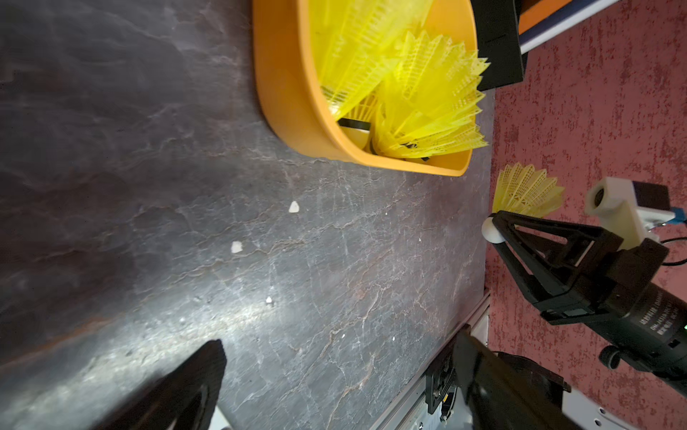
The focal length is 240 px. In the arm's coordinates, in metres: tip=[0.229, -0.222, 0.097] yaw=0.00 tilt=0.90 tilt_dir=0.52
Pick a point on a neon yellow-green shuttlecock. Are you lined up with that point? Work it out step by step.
Neon yellow-green shuttlecock: pixel (528, 193)
Going straight down, the gripper lands at: (239, 292)
Error right in the picture ≈ 0.246 m
Error up in the picture ≈ 0.059 m
Picture right, in the arm's axes = (cos(yaw), sin(yaw)) = (cos(0.00), sin(0.00)) = (1.000, 0.000)
Picture up, in the arm's axes = (-sin(yaw), cos(yaw)) = (0.000, 1.000)
Move = error right * picture right + error up * picture up = 0.246 * (1.000, 0.000) + 0.059 * (0.000, 1.000) = (0.246, 0.059) m
New position = tip + move = (0.229, -0.222) + (0.246, 0.059) = (0.475, -0.163) m
Length of the move = sqrt(0.246^2 + 0.059^2) = 0.253 m
Lined up (within 0.02 m)? 0.253 >= 0.02, so no
